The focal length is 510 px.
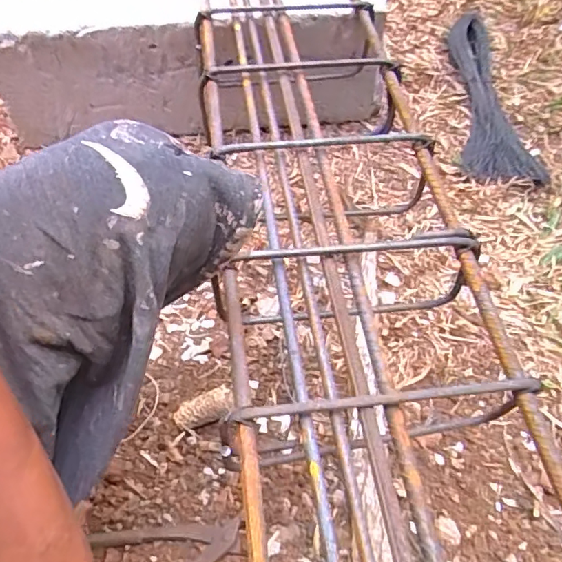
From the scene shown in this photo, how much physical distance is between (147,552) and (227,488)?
9.2 centimetres

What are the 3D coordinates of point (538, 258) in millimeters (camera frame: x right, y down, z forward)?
(345, -30, 693)

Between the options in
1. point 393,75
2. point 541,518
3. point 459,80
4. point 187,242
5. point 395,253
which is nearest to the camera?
point 187,242

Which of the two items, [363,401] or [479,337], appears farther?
[479,337]

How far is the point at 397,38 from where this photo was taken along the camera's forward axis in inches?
39.17

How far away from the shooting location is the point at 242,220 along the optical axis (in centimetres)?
32.4

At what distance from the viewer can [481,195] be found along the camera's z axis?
753mm

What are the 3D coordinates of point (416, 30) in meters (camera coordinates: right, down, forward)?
(0.258, -0.478, 0.990)

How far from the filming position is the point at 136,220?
27.1 cm

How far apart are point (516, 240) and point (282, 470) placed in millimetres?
453

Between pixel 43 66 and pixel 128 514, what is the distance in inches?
22.88

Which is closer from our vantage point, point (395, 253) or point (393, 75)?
point (393, 75)

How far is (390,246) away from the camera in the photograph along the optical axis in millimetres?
453

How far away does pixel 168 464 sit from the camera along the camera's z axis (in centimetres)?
52.6

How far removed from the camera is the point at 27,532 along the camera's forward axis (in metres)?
0.23

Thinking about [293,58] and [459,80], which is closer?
[293,58]

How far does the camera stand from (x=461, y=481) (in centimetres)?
52.0

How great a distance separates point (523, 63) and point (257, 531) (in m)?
0.90

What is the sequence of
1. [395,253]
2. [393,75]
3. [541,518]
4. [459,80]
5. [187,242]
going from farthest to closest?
[459,80] → [395,253] → [393,75] → [541,518] → [187,242]

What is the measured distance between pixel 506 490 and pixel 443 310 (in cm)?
22.3

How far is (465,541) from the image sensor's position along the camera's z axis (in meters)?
0.48

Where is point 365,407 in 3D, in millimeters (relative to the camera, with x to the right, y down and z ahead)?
(61, 92, 372)

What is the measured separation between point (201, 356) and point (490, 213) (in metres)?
0.46
